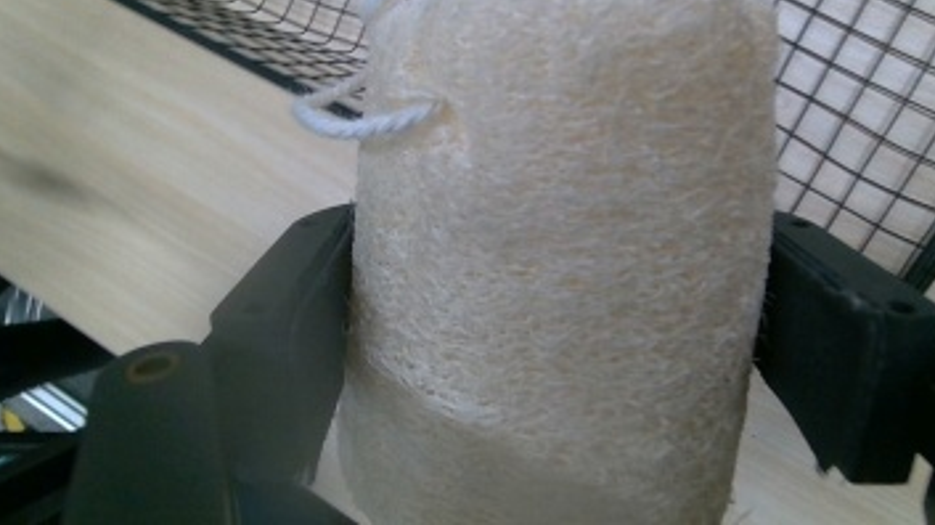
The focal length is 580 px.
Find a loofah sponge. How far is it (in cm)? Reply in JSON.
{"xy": [562, 261], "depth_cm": 6.6}
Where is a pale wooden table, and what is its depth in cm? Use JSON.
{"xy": [96, 168], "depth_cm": 30.6}
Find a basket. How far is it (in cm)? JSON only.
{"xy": [891, 49], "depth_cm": 18.7}
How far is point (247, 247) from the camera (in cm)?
28.0
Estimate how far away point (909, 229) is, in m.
0.192
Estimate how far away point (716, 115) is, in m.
0.064
